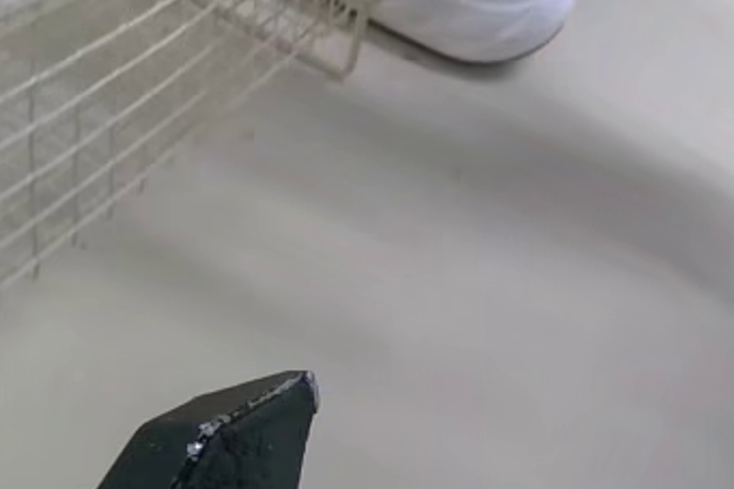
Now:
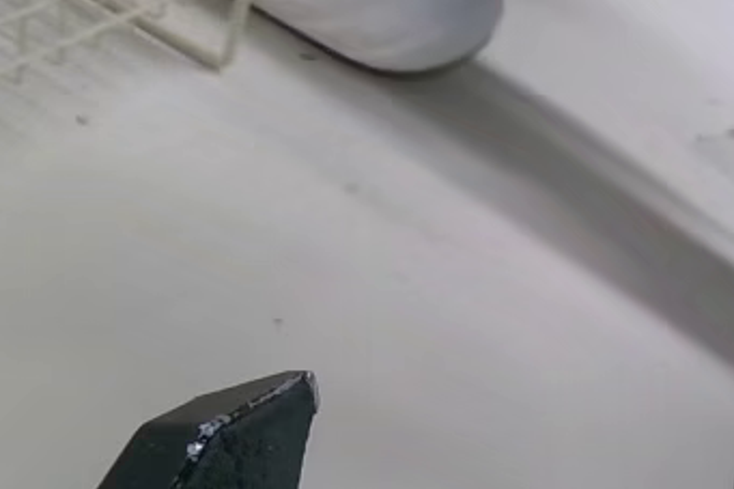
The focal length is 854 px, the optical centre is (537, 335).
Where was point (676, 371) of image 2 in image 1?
[732, 312]
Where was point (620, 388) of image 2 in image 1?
[685, 329]
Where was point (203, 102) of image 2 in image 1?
[335, 108]
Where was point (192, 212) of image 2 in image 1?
[341, 204]
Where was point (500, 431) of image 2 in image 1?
[590, 368]
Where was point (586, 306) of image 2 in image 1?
[654, 261]
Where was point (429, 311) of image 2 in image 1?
[528, 273]
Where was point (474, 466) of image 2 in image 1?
[572, 395]
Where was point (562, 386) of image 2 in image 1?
[638, 329]
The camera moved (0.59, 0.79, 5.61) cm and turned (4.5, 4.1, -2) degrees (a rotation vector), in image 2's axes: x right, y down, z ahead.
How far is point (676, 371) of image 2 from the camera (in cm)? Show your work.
In image 1: (732, 312)
Lens distortion: small
Corrected for the turn = (732, 312) rotated by (-4.5, -4.1, 2) degrees = (668, 385)
Parallax in y = 385 - 371 = 14 px
Pixels from centre = 385 - 335 = 50 px
Depth = (focal length · move down - pixels from centre · move ahead) / parallax = (854 · 0.79 - 50 · 5.61) / 14 = (674.66 - 280.5) / 14 = 394.16 / 14 = 28.2 cm
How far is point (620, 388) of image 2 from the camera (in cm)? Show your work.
In image 1: (685, 329)
Lens distortion: small
Corrected for the turn = (685, 329) rotated by (-4.5, -4.1, 2) degrees = (622, 400)
Parallax in y = 400 - 388 = 12 px
Pixels from centre = 400 - 335 = 65 px
Depth = (focal length · move down - pixels from centre · move ahead) / parallax = (854 · 0.79 - 65 · 5.61) / 12 = (674.66 - 364.65) / 12 = 310.01 / 12 = 25.8 cm
